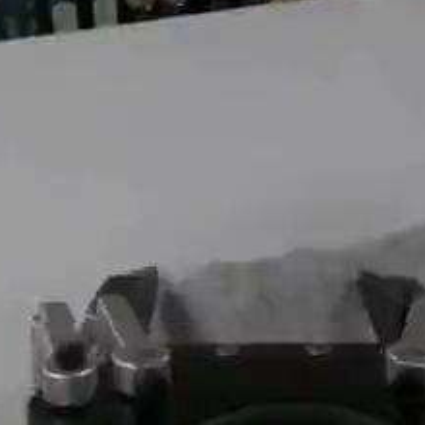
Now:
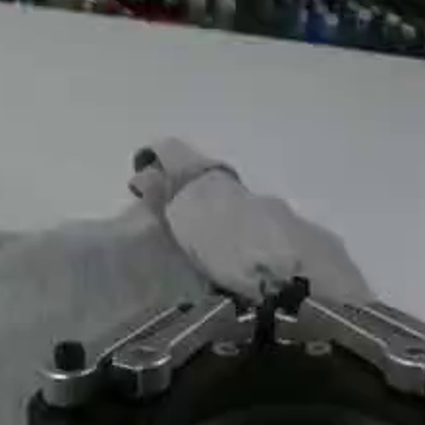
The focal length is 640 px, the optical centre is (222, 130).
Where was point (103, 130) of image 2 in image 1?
out of view
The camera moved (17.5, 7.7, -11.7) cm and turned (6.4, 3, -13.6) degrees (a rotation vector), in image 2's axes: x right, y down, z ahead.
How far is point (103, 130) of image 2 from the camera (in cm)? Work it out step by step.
Match in image 1: out of view, so can't triangulate
Estimated depth ~ 40.9 cm
